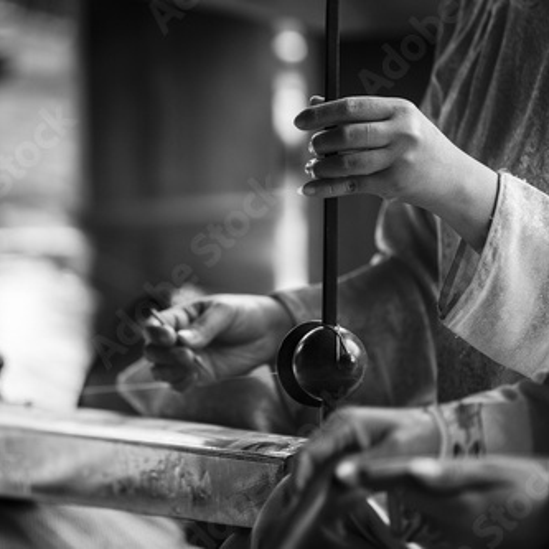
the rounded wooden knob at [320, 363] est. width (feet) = 0.3
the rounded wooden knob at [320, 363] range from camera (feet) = 5.9
